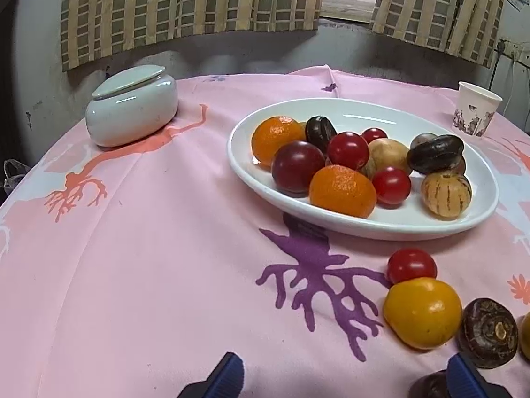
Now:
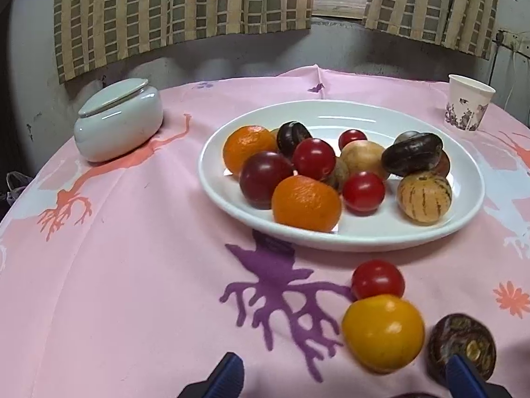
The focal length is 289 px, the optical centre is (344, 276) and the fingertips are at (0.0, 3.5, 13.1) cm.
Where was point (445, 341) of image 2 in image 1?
[477, 321]
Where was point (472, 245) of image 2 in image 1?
[486, 241]
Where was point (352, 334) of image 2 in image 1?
[395, 313]
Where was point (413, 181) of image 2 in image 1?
[438, 178]
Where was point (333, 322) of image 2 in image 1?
[371, 305]
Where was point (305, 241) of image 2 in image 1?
[343, 227]
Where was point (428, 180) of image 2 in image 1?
[452, 178]
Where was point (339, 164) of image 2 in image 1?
[370, 158]
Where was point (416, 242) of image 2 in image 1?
[442, 234]
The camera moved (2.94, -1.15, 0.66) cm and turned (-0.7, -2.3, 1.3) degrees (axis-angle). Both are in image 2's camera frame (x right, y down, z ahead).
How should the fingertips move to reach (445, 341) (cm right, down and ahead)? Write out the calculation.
Same point in image 1: (477, 321)
Lens distortion: too large to triangulate
Depth by eye: about 14.2 cm
Right of the camera: about 5.3 cm
Down from the camera: about 3.4 cm
Offset = (right, down, depth) - fingertips = (5.3, 3.4, 14.2) - (0.0, 3.5, 13.1) = (5.3, -0.1, 1.1) cm
Between the fingers? no
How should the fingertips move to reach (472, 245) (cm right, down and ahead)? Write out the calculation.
Same point in image 1: (486, 241)
Lens distortion: too large to triangulate
Depth by eye: about 21.9 cm
Right of the camera: about 10.5 cm
Down from the camera: about -2.5 cm
Offset = (right, down, depth) - fingertips = (10.5, -2.5, 21.9) - (0.0, 3.5, 13.1) = (10.5, -6.0, 8.8) cm
Between the fingers? no
